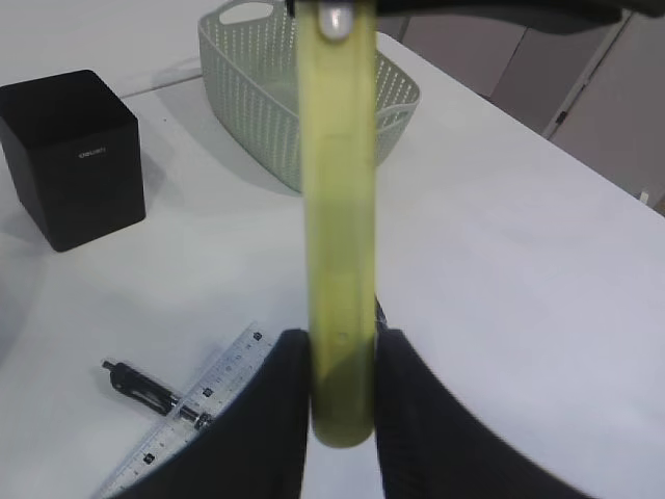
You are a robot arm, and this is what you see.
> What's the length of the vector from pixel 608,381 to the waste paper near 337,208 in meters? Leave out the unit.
0.414
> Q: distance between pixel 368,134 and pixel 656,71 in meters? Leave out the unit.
1.767
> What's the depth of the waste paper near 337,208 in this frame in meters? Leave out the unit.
0.099
